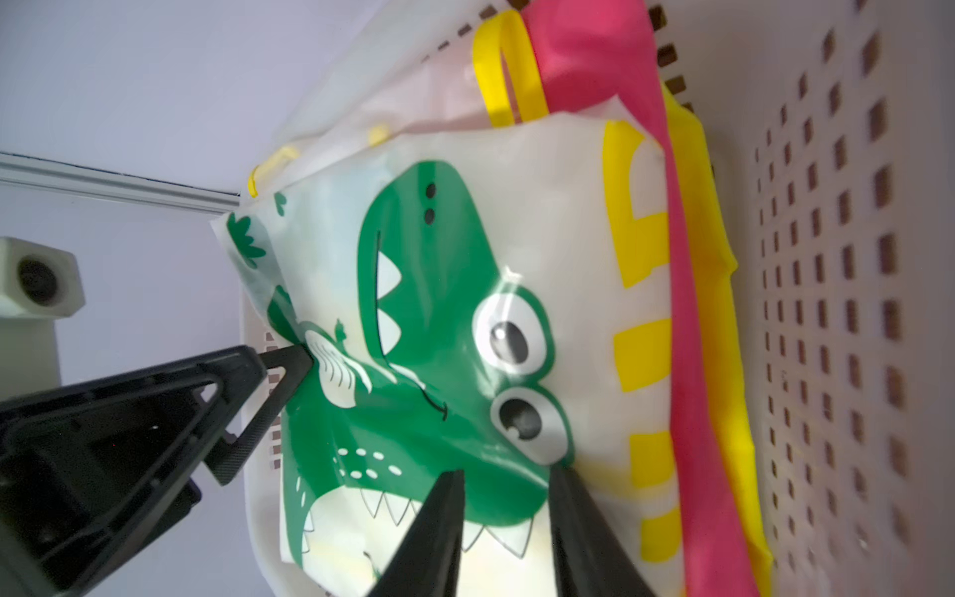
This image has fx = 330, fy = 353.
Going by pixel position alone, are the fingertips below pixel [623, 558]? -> No.
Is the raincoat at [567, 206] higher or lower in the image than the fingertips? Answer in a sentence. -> In the image, the raincoat at [567, 206] appears higher than the fingertips.
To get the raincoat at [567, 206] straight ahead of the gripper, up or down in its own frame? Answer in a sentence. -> In the gripper's own frame, the vertical direction toward the raincoat at [567, 206] is up.
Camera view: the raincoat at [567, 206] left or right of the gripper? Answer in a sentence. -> Aligning the TCP with the raincoat at [567, 206] requires a shift to the right.
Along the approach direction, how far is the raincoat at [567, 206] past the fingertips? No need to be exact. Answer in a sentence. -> Along the tool axis, the raincoat at [567, 206] sits beyond the tool tip by 2cm.
